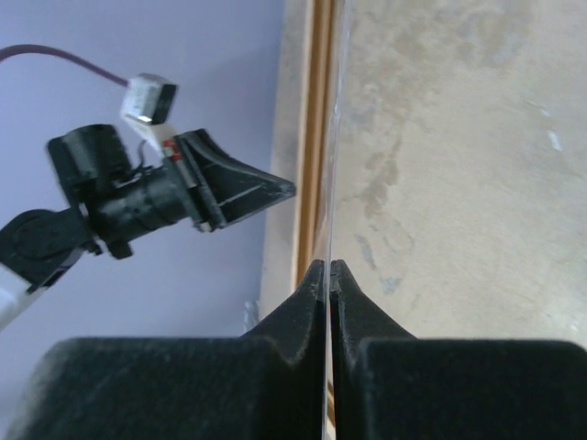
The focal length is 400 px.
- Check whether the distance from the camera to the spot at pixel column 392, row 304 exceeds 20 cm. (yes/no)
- yes
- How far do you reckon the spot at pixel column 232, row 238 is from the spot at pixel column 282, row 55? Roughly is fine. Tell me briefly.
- roughly 29 cm
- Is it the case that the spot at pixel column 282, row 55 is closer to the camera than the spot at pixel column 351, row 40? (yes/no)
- no
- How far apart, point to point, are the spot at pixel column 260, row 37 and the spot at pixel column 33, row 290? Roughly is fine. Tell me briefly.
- Around 41 cm, point to point.
